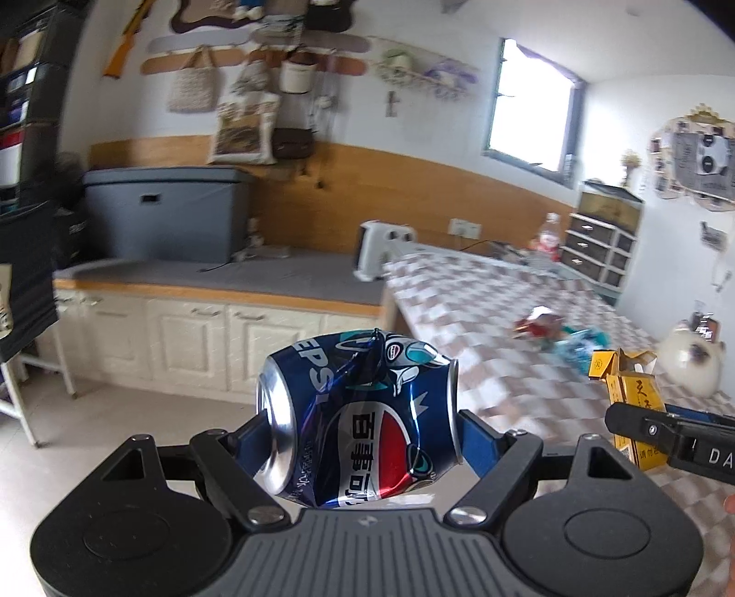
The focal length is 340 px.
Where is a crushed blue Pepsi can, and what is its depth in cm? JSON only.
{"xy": [361, 407], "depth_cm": 13.1}
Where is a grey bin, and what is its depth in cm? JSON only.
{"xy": [169, 214], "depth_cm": 111.4}
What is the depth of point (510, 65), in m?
1.33
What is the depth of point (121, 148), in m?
1.23
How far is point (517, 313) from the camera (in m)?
0.60
